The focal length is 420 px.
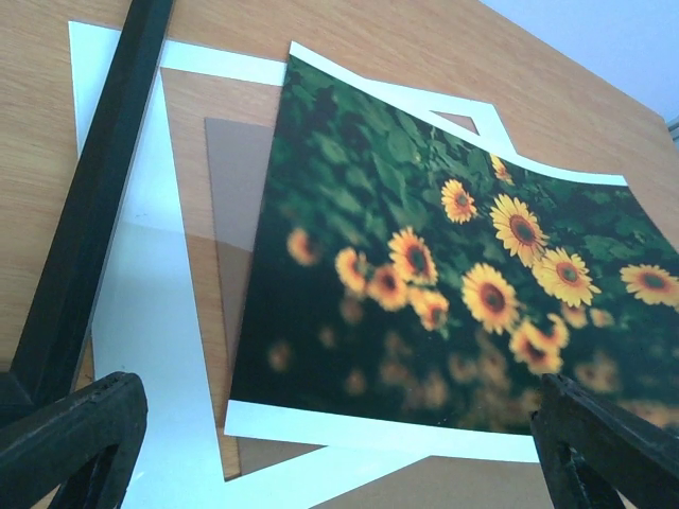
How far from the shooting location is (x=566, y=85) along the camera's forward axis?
23.20 inches

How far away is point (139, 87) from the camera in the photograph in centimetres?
23.5

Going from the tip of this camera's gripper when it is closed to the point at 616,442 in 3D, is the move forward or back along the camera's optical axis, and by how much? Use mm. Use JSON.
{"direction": "back", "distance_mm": 29}

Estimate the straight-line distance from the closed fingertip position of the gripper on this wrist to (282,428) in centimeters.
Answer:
13.9

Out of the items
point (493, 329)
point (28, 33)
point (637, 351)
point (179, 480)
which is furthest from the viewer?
point (637, 351)

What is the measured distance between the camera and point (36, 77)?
229 millimetres

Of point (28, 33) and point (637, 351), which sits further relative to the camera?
point (637, 351)

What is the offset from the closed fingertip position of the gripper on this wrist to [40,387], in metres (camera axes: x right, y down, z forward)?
(-0.116, 0.020, 0.066)

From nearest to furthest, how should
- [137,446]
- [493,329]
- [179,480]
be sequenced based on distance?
[137,446] → [179,480] → [493,329]

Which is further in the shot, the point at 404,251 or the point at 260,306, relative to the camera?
the point at 404,251

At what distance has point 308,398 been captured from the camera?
230mm

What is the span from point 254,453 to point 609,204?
1.643ft

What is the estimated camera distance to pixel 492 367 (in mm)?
304

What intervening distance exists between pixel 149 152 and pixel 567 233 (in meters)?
0.40

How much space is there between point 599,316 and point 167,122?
1.342ft

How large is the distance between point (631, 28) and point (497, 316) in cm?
55.5

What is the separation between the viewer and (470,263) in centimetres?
33.8

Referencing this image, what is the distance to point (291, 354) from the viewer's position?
0.772ft

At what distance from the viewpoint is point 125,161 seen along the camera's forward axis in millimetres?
214

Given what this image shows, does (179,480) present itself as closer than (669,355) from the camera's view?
Yes

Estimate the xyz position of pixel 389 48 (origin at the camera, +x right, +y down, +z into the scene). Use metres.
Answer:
(0.053, -0.202, 0.410)

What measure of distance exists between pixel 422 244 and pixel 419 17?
0.979 ft

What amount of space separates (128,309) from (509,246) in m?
0.31

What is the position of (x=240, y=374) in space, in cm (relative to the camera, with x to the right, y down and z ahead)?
(-5.0, 6.5, 21.8)

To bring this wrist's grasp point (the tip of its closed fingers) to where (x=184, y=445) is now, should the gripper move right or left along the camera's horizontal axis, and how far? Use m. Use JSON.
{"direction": "left", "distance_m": 0.072}

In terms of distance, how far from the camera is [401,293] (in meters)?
0.29

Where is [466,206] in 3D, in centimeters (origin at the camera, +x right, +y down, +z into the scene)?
(11.5, -4.0, 36.5)
